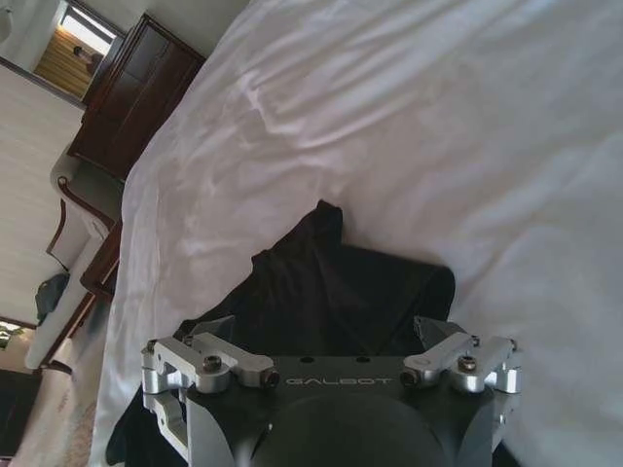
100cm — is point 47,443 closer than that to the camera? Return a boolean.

False

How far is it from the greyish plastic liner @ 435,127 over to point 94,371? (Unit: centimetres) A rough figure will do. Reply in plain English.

I can't see the greyish plastic liner here.

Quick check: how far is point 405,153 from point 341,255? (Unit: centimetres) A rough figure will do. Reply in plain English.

Taking depth into account, point 405,153 and point 341,255 are 13cm apart.

